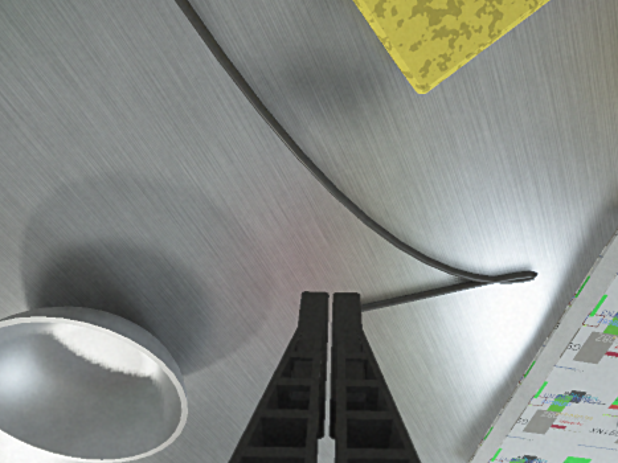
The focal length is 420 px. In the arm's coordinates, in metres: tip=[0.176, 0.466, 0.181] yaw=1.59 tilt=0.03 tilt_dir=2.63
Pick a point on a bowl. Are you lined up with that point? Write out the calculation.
Bowl: pixel (73, 384)
Going straight down, the gripper lands at: (331, 171)
Gap right in the image ≈ -0.146 m
Gap up in the image ≈ -0.136 m
Image right, in the arm's axes = (cos(yaw), sin(yaw)) = (cos(1.59), sin(1.59)) = (-0.019, 1.000)
Image up, in the arm's axes = (-sin(yaw), cos(yaw)) = (-1.000, -0.019)
Move = gap right · image right + gap up · image up = -0.146 · (-0.019, 1.000) + (-0.136) · (-1.000, -0.019) = (0.139, -0.143) m
New position = tip + move = (0.176, 0.466) + (0.139, -0.143) = (0.315, 0.323) m
Distance to move = √(0.139² + (-0.143)²) = 0.199 m
Lined up (within 0.02 m)? 0.199 ≥ 0.02, so no
